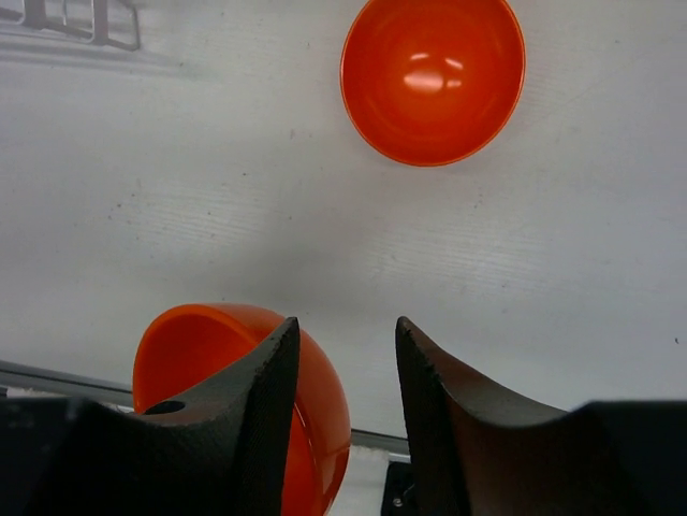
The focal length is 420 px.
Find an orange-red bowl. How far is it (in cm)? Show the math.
Position in the image: (433, 69)
Edges: (340, 82), (522, 82)
Apparent size = 522 - 340 = 182 px
Physical size ≈ 11.3 cm
Distance = focal length * physical size / apparent size = 420 * 11.3 / 182 = 26.1 cm
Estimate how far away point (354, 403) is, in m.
0.41
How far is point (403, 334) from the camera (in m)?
0.13
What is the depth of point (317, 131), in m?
0.33
